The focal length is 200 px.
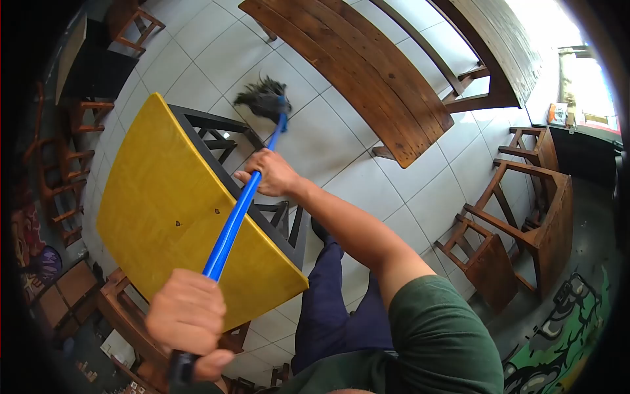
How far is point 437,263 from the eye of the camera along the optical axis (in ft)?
4.248

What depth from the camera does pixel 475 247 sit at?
1322mm

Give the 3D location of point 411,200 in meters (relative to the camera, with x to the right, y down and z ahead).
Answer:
(0.577, -0.015, 1.185)

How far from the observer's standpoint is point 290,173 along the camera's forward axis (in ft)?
1.322

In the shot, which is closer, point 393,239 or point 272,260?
point 393,239

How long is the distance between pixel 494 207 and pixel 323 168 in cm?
120.4

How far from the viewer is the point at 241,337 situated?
110.6 centimetres

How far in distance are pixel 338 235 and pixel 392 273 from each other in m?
0.123

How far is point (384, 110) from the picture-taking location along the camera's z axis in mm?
633

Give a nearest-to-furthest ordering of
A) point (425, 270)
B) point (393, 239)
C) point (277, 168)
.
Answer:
point (425, 270), point (393, 239), point (277, 168)

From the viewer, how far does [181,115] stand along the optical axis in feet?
1.307

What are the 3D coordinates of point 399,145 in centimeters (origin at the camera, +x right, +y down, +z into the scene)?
(28.6, -21.0, 67.2)

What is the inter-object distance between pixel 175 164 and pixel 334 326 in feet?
2.074

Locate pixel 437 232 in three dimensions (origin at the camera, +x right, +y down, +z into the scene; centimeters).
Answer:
(83.6, 20.8, 126.4)

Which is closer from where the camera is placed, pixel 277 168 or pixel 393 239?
pixel 393 239

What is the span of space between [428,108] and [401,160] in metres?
0.242

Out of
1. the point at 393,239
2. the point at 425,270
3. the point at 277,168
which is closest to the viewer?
the point at 425,270

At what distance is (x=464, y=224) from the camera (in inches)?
42.87

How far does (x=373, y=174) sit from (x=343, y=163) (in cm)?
18.8

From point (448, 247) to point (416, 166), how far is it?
1.908 feet

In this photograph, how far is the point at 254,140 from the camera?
1018 mm

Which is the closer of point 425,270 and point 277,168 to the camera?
point 425,270

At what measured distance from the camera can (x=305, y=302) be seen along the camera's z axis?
2.440ft
